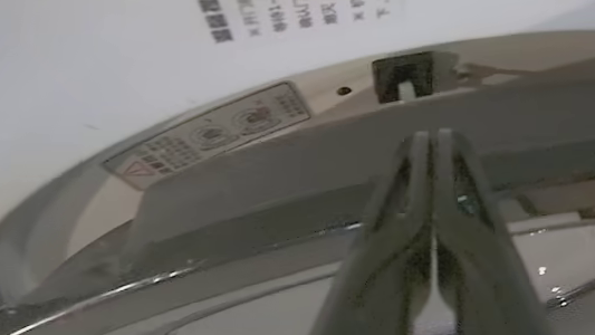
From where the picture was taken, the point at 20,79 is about 5.8 inches away.
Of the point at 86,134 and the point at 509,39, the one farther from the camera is the point at 86,134.
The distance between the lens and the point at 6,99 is 6.0 inches.
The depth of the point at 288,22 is 5.5 inches.
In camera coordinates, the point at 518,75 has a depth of 5.9 inches.
